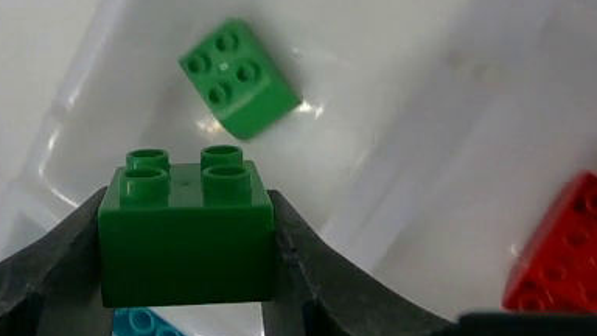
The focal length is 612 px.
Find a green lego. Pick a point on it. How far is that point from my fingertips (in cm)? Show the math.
Where the fingertips would meet: pixel (190, 205), depth ≈ 14.9 cm
Green lego: pixel (182, 226), depth ≈ 12.0 cm
Ahead = object depth - fingertip depth = 12.0 - 14.9 = -2.9 cm
Right of the fingertips ≈ 0.0 cm
Down from the fingertips ≈ 0.0 cm
Straight-line distance = sqrt(ahead^2 + right^2 + down^2) = sqrt((-2.9)^2 + 0.0^2 + 0.0^2) = 2.9 cm
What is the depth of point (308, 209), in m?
0.282
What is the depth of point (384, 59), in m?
0.262
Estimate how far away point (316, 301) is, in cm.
8.1
